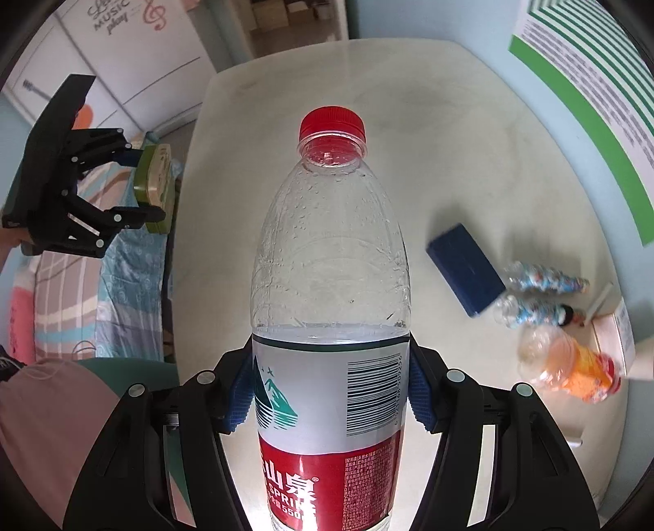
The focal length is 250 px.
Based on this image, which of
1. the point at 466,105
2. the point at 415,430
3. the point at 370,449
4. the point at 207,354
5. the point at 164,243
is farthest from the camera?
the point at 164,243

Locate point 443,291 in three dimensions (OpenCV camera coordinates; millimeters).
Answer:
(116, 23, 237)

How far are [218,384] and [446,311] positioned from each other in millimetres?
221

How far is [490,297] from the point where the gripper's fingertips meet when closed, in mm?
179

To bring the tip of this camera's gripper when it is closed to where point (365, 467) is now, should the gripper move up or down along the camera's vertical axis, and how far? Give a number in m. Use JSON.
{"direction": "down", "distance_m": 0.037}

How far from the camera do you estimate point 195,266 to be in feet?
0.932

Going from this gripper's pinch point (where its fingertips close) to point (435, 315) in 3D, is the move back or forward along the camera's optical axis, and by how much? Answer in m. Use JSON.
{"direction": "forward", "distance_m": 0.103}

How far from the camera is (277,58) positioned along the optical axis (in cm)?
45.2

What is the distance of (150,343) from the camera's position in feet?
2.802

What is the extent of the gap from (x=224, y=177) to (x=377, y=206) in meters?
0.300

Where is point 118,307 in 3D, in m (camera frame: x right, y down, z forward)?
(-0.824, 0.151, 0.720)

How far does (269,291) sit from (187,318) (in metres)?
0.231

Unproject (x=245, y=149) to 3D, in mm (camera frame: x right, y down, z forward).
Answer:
(-128, -182, 339)

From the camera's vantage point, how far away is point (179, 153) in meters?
1.591

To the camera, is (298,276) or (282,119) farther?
(282,119)

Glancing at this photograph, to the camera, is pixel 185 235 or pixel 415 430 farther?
pixel 185 235

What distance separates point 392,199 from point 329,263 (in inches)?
8.52

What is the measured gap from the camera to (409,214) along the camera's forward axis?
26.9 centimetres

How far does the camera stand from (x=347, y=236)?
0.303 feet

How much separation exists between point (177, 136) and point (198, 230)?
2048 mm

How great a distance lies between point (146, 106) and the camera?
4.322 ft

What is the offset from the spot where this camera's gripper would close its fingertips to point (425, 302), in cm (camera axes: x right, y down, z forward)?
(9.5, -0.3, 10.8)

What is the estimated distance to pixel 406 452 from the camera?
19.4 centimetres

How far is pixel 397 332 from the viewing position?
87mm

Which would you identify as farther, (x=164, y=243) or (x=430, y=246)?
(x=164, y=243)

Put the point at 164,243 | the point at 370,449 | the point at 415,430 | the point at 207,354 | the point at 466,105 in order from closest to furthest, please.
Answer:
1. the point at 370,449
2. the point at 415,430
3. the point at 207,354
4. the point at 466,105
5. the point at 164,243

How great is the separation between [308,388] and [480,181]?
1.046ft
